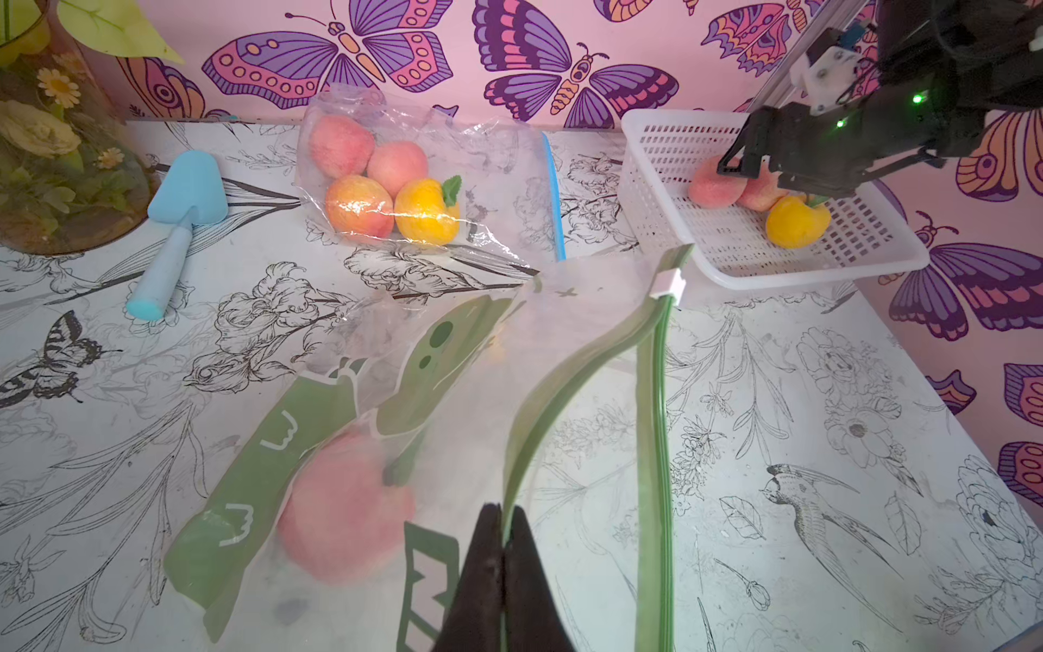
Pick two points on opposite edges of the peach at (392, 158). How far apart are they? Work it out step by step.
Real span ≈ 5.2 cm
Edge pixels: (383, 144), (407, 182)
Span in the image = sqrt((407 - 383)^2 + (182 - 144)^2) = 45 px
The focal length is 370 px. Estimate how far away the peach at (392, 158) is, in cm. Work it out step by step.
Distance = focal length * real span / span in the image = 370 * 5.2 / 45 = 42.8 cm
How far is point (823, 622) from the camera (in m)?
0.33
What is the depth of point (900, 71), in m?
0.30
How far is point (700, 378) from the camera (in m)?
0.43
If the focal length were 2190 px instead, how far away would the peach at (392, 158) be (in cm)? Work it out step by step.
Distance = focal length * real span / span in the image = 2190 * 5.2 / 45 = 253.1 cm
